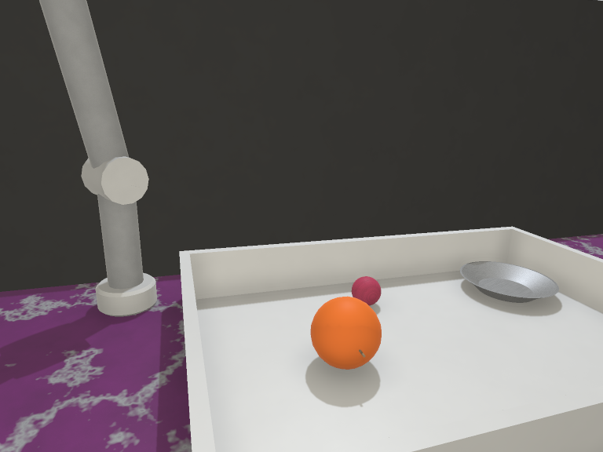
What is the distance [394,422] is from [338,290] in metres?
0.276

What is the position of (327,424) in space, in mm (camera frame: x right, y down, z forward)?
(23, 181, 364)

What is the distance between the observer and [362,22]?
858 millimetres

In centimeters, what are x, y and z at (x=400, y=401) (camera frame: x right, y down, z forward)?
(9.8, 17.4, 39.6)

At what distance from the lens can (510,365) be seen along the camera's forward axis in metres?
0.458

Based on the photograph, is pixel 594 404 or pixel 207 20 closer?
pixel 594 404

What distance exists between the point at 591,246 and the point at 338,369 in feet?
2.513

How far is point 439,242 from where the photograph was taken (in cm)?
69.4

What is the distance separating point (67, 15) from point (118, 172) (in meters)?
0.173

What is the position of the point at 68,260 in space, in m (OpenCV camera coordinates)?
(-0.469, 0.071, 0.808)

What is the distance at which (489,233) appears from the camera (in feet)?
2.370

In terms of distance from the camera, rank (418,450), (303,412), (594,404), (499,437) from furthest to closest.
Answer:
(303,412) → (594,404) → (499,437) → (418,450)

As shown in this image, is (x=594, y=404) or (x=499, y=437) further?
(x=594, y=404)

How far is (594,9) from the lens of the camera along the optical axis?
1.036 m

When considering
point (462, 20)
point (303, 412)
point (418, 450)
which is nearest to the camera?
point (418, 450)

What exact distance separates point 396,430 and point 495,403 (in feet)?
0.372

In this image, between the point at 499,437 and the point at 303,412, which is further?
the point at 303,412

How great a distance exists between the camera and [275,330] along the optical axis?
0.514 metres

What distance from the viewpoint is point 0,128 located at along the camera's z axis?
71.1cm

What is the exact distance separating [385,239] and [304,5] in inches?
20.11

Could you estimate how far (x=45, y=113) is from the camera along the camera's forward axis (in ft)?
2.381

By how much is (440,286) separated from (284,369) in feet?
1.105

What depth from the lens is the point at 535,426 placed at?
28.1cm
